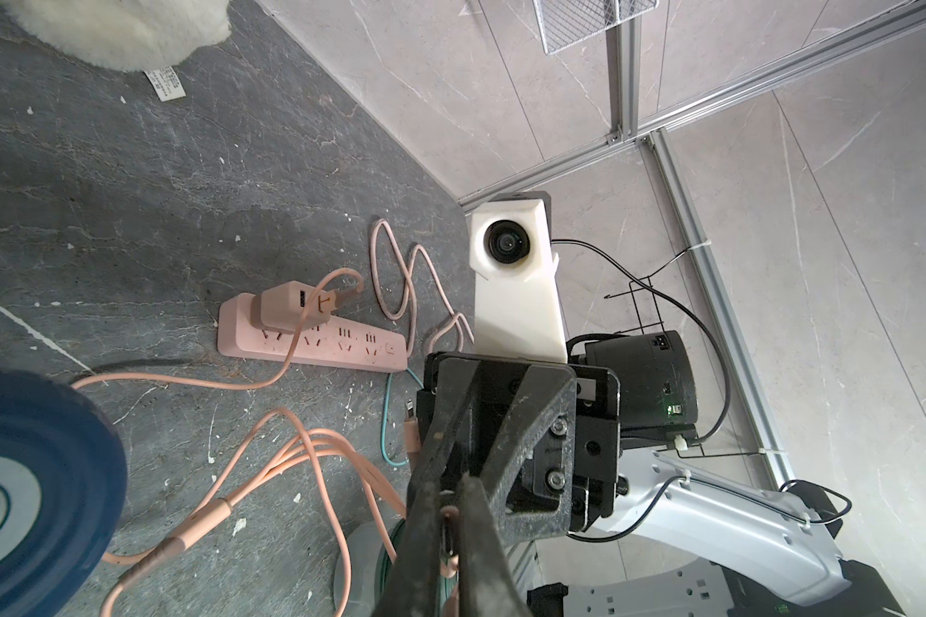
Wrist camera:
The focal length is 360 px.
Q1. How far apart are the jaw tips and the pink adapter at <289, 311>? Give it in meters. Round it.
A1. approximately 0.21 meters

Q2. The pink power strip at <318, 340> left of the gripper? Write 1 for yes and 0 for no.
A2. 1

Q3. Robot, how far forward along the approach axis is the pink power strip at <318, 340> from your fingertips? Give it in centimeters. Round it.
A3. approximately 22 centimeters

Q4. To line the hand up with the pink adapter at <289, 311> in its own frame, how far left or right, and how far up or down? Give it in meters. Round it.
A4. left: 0.12 meters, down: 0.03 meters

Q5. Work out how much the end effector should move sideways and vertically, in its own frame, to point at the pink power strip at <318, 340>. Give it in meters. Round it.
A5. left: 0.12 meters, down: 0.09 meters

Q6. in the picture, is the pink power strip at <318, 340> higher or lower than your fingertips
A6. higher

